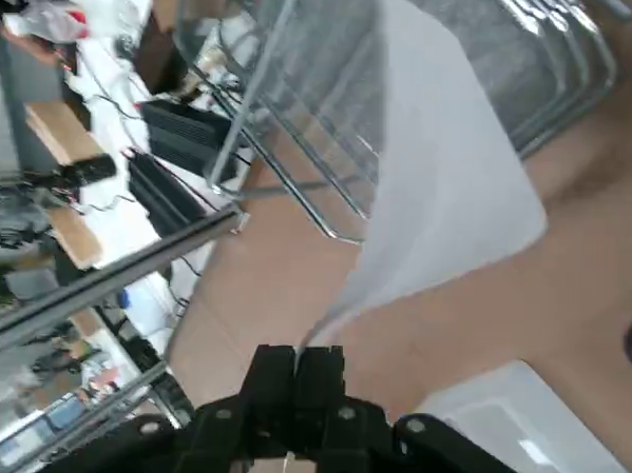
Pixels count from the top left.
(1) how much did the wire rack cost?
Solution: can't tell from a photo
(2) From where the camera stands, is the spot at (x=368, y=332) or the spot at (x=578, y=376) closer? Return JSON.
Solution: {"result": "spot at (x=578, y=376)"}
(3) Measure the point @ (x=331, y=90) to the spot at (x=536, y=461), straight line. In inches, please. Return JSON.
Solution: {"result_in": 25.7}
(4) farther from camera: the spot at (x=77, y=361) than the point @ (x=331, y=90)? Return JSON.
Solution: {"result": true}
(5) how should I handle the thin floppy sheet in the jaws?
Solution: grip lightly, move slowly, avoid creasing it
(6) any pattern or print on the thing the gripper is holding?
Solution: no, looks plain white
